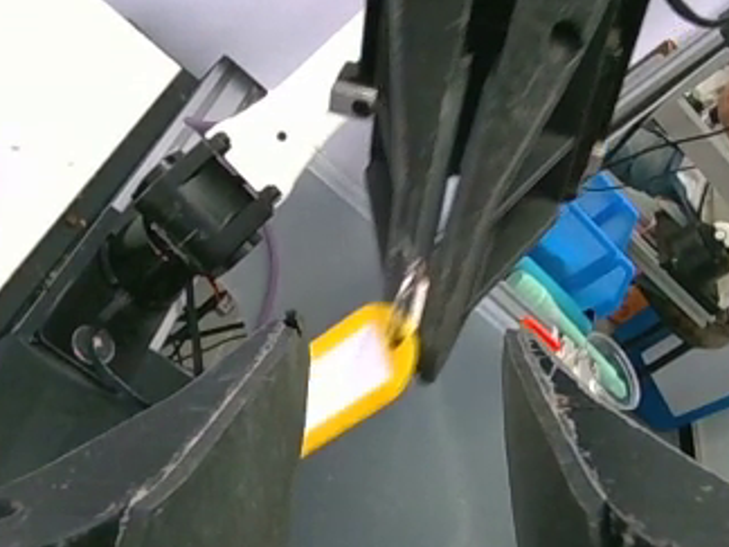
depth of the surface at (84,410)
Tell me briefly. 23.4 in or so.
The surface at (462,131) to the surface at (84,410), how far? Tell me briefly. Looks like 18.1 in.
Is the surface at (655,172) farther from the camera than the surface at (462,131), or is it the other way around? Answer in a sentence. That's the surface at (655,172).
